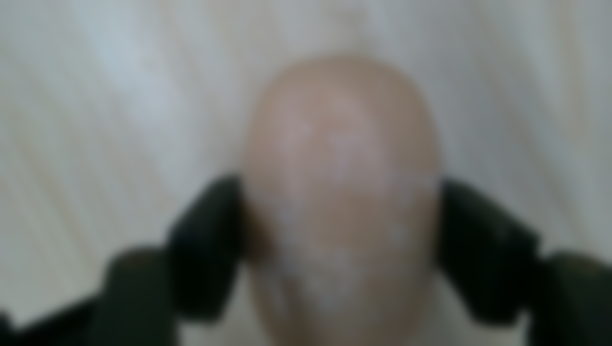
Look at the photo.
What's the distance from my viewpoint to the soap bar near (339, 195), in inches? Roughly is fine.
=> 3 inches
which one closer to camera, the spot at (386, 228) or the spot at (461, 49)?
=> the spot at (386, 228)
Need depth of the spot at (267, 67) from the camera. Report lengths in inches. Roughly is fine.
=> 4 inches
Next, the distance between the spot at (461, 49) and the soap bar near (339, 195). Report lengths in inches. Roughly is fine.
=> 3 inches
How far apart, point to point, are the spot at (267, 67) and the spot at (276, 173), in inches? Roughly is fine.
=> 2 inches
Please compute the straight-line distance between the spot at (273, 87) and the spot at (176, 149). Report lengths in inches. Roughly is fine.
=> 2 inches
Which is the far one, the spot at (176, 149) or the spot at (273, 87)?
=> the spot at (176, 149)
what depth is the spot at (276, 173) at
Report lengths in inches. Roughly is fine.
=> 3 inches
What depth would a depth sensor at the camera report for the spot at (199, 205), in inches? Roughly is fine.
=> 3 inches
